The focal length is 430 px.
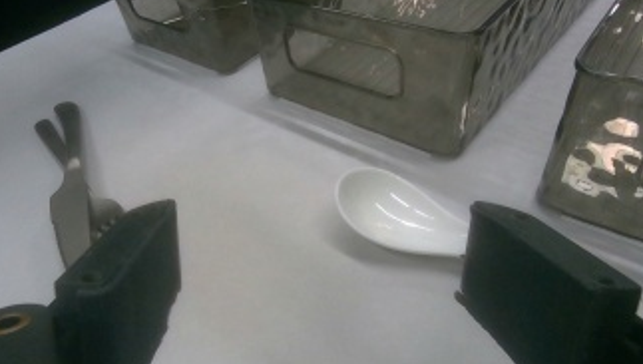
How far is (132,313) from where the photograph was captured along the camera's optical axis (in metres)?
0.069

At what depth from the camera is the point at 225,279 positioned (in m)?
0.211

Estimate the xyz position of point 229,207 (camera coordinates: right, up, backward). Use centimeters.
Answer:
(-5.3, -1.5, -24.6)

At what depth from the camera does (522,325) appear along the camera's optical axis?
0.084 m

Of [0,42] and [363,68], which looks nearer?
[363,68]

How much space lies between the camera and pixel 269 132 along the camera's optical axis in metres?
0.294

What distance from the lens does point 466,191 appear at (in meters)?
0.239

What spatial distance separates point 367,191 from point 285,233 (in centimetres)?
4.8

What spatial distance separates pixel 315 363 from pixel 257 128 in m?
0.170

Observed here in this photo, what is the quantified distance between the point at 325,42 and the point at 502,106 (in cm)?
12.1

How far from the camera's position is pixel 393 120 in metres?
0.261

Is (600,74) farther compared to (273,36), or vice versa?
(273,36)

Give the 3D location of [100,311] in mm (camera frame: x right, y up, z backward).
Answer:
(-33, -19, -61)

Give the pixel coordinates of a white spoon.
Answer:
[393, 209]

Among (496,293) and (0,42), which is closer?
(496,293)

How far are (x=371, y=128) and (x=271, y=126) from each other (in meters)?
0.069

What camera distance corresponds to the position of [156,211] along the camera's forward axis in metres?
0.087

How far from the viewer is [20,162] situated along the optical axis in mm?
300
